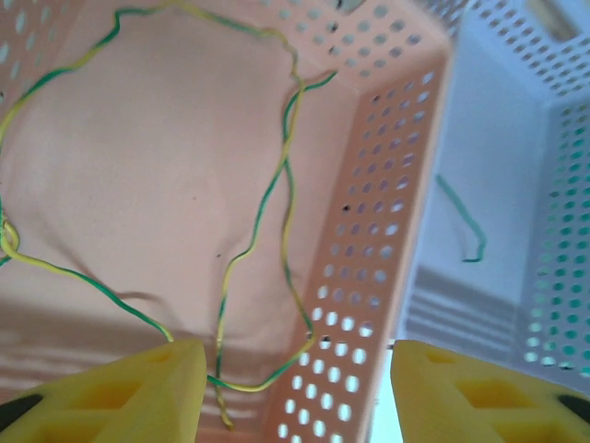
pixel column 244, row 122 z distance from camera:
10 inches
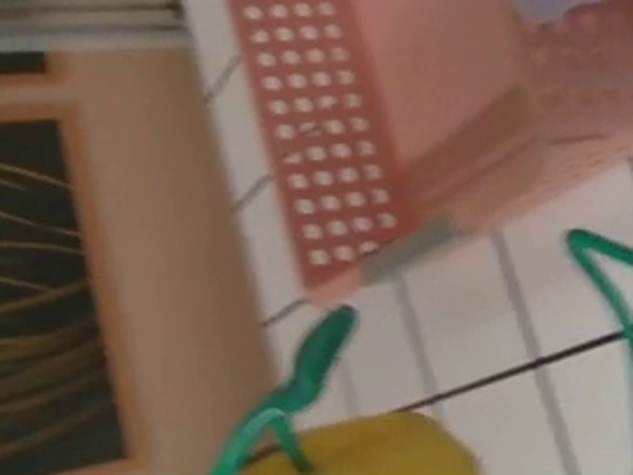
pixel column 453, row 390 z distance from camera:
21 inches
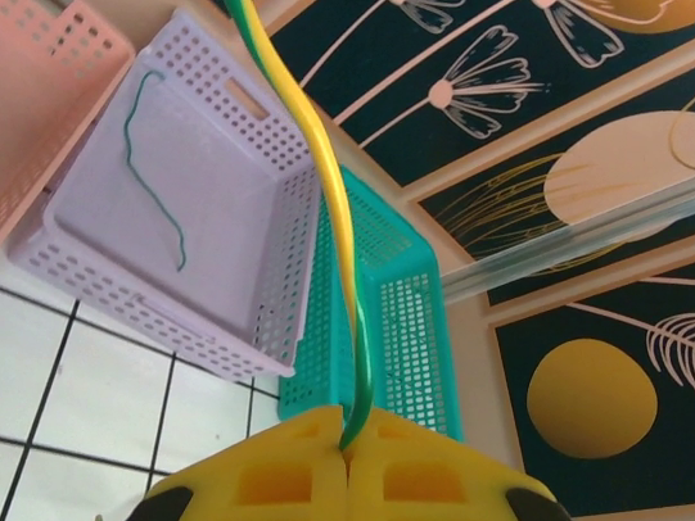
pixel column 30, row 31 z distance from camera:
17 inches
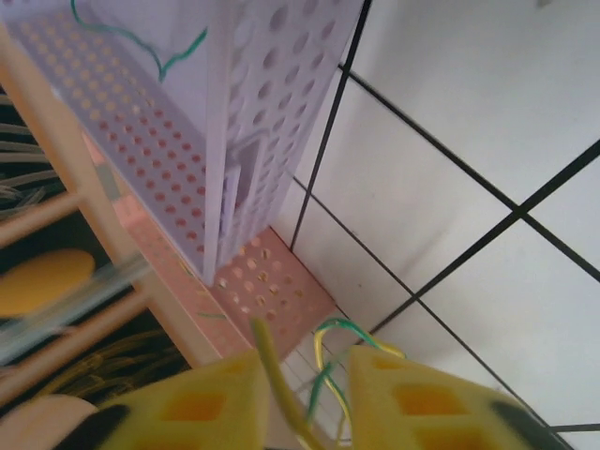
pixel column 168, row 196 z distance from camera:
12 inches
